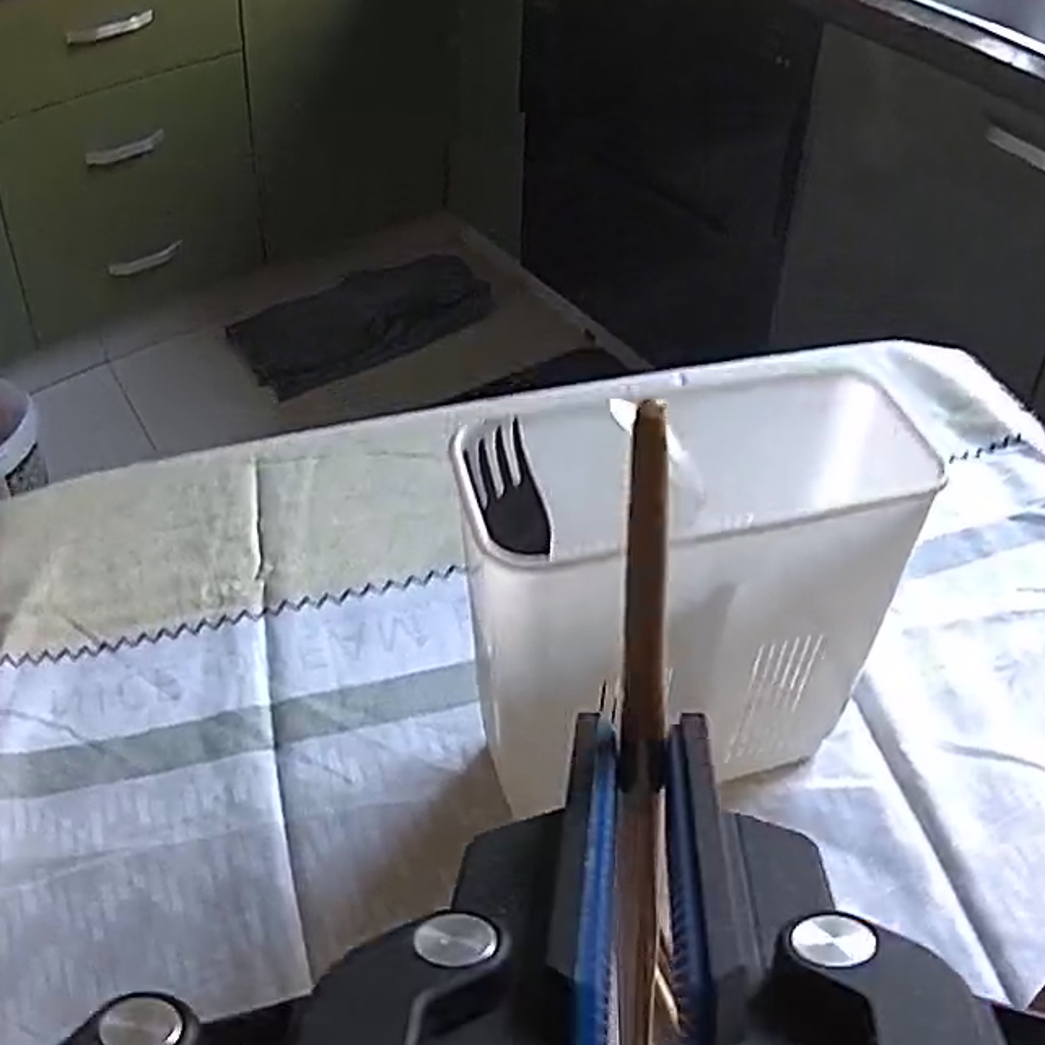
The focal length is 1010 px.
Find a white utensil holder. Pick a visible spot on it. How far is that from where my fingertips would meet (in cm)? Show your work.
Where the fingertips would meet: pixel (633, 764), depth ≈ 13.1 cm
White utensil holder: pixel (775, 609), depth ≈ 31.0 cm
Ahead = object depth − fingertip depth = 31.0 − 13.1 = 17.9 cm
Right of the fingertips ≈ 4.4 cm
Down from the fingertips ≈ -0.2 cm
Distance = √(ahead² + right² + down²) = √(17.9² + 4.4² + (-0.2)²) = 18.4 cm
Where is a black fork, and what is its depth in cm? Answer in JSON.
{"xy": [516, 487], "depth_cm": 30.5}
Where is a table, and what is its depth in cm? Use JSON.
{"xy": [121, 739], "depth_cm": 37.8}
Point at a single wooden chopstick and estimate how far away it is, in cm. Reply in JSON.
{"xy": [645, 577], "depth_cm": 12.7}
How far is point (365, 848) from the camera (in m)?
0.36
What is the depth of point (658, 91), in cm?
135.7
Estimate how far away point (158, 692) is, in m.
0.40
